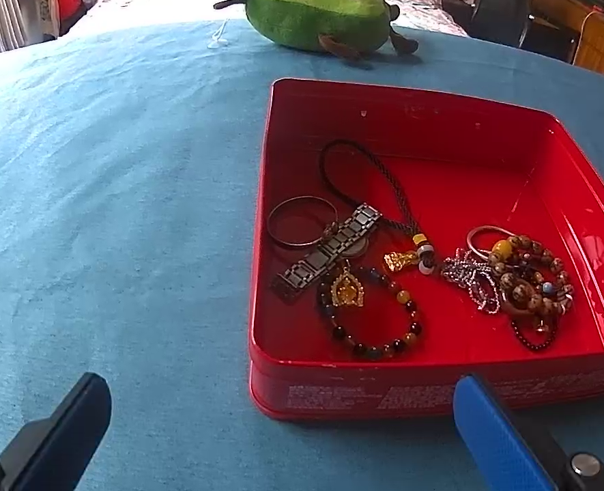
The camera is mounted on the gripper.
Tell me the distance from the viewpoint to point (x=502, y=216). Approximately 0.317 m
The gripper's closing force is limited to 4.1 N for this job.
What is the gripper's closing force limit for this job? The closing force limit is 4.1 N.
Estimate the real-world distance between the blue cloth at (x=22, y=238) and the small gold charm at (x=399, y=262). Approximately 0.276 m
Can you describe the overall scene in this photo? A red container holding bracelets, a watch-like metal band and other jewelry sits on a blue cloth. A green plush object lies behind it, and two gripper fingers reach in from the bottom of the view.
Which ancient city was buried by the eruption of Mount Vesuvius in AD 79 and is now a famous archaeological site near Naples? Pompeii
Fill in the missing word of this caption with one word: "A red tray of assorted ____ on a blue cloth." Jewelry
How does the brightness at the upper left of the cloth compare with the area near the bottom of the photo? The upper left of the cloth looks brighter than the area near the bottom.
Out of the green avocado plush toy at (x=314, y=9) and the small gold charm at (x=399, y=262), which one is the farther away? The green avocado plush toy
